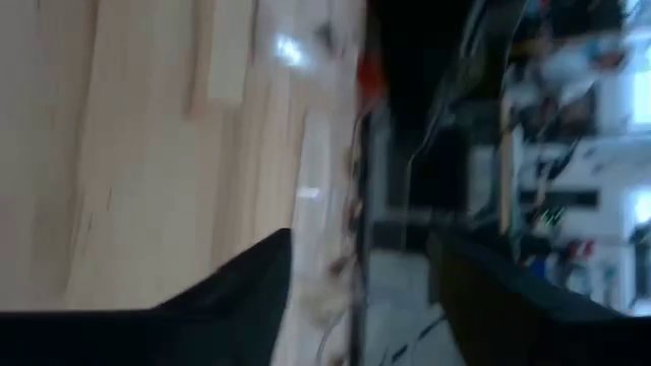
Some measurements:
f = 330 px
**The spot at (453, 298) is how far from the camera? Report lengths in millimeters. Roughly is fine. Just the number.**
88

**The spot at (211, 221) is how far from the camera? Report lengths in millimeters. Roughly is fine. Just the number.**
308

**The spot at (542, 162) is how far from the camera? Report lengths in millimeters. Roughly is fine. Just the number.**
2974

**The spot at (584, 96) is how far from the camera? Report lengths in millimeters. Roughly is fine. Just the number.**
2663

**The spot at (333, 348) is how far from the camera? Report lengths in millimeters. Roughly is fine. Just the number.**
480

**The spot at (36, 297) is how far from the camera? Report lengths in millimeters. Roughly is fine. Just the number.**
203

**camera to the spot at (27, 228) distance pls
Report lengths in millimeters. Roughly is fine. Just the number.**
200

